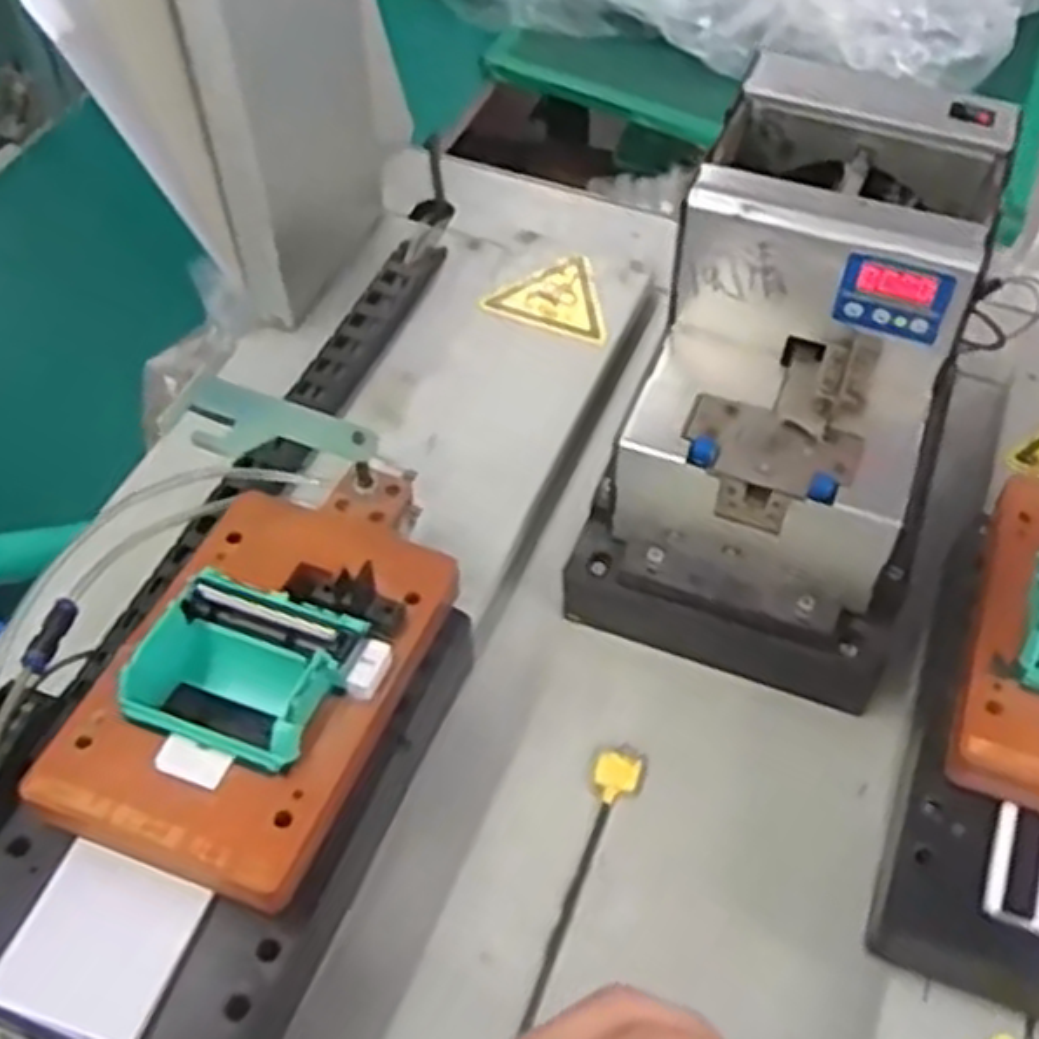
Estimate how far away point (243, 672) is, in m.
0.408
